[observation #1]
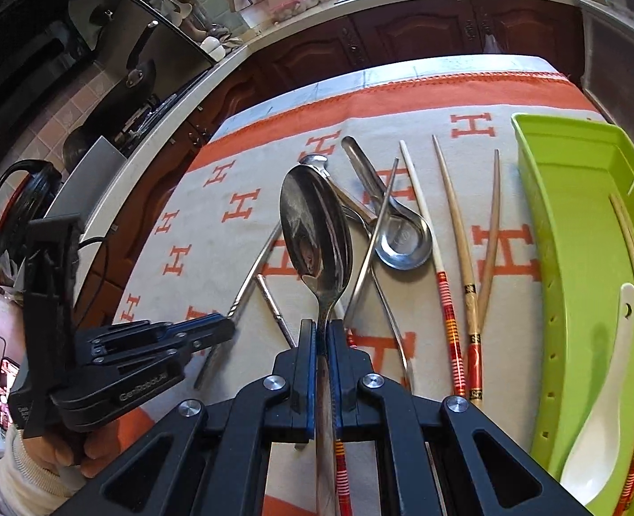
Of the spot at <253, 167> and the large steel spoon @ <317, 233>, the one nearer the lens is the large steel spoon @ <317, 233>.
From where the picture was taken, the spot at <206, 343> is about 17 cm away.
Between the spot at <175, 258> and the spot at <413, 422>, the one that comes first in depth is the spot at <413, 422>.
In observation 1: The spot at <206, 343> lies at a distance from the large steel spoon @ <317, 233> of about 11 cm.
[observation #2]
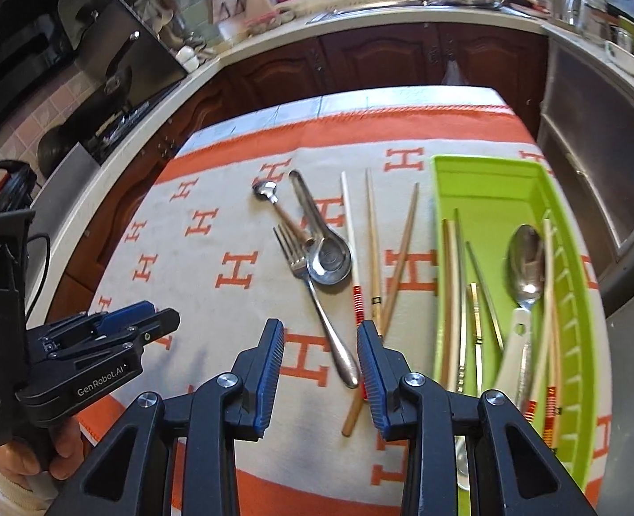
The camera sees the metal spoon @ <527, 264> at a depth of 17 cm.
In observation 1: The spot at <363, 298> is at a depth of 18 cm.
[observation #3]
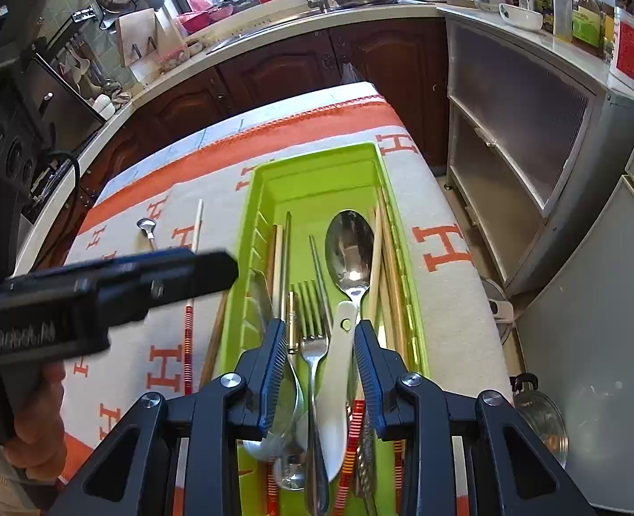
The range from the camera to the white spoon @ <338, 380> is 15 cm.
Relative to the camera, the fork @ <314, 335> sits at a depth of 18 cm.
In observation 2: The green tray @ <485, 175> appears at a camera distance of 22 cm.
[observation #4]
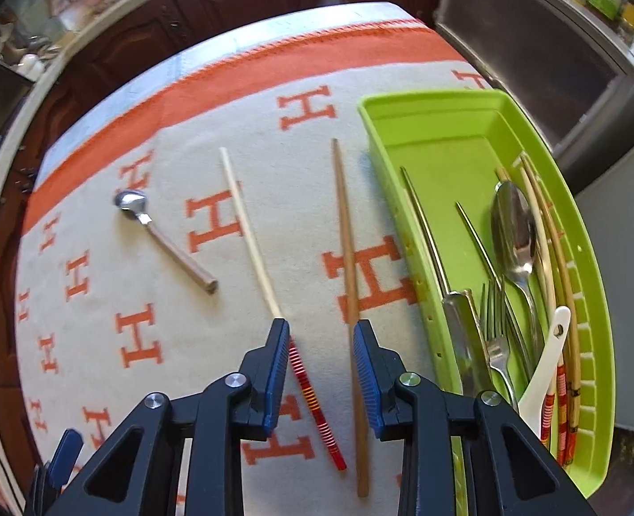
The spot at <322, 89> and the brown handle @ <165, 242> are 18 cm apart.
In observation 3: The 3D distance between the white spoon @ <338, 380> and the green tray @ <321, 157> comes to 19 cm.
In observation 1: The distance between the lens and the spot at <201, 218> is 34 cm.
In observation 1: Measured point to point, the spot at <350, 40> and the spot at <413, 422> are 91 cm apart.
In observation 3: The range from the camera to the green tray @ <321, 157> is 24 cm.
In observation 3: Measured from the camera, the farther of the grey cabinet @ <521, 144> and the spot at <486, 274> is the spot at <486, 274>.
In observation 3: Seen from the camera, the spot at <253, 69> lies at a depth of 71 cm.
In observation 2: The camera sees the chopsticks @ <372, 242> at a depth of 24 cm.
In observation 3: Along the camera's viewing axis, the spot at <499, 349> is 15 cm out.
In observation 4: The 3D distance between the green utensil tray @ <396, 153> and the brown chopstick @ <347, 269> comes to 9 cm.
